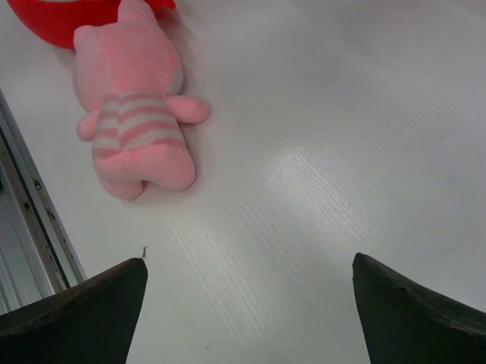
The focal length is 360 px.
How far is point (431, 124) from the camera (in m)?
0.301
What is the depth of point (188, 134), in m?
0.380
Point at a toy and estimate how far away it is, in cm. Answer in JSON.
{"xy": [52, 17], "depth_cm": 39.7}
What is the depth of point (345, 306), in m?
0.288
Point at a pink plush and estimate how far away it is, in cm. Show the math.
Location: (128, 67)
Edge pixels: (80, 136), (182, 78)
Size in the image = sqrt((182 - 80)^2 + (136 - 78)^2) = 117 px
Physical size: about 11.9 cm
Depth = focal length * physical size / size in the image = 360 * 11.9 / 117 = 36.6 cm
